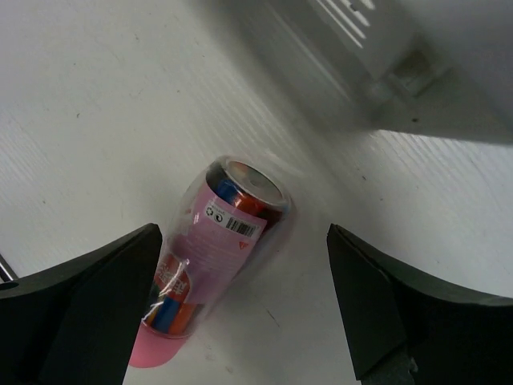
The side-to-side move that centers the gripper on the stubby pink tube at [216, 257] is 12 millimeters left.
